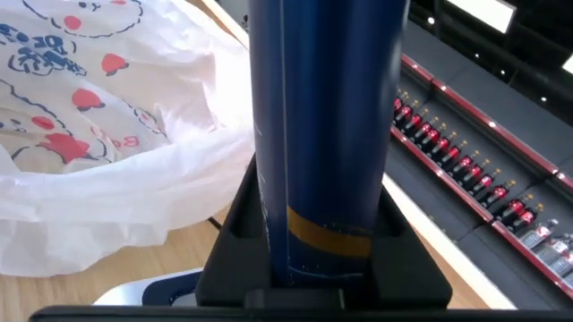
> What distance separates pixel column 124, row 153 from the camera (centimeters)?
30.4
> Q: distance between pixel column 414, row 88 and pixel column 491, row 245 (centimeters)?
118.7
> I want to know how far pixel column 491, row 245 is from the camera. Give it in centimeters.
177.0
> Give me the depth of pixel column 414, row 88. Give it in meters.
2.205
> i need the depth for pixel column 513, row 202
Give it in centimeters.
165.7
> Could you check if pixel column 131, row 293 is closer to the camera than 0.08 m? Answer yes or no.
No.
